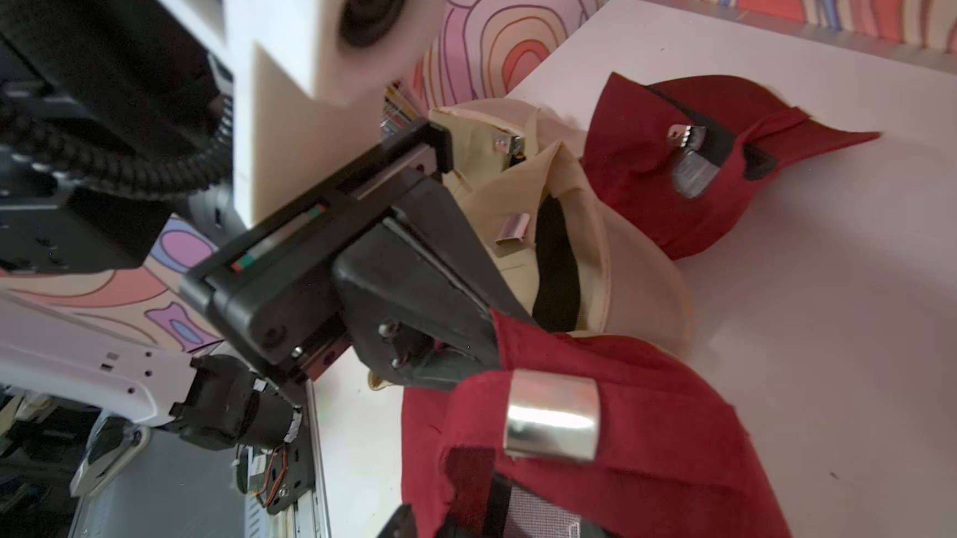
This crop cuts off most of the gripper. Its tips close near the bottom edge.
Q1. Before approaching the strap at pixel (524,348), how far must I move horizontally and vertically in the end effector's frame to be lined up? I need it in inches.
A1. 0.2 right, then 1.4 up

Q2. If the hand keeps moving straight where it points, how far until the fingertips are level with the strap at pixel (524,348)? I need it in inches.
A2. 0.8

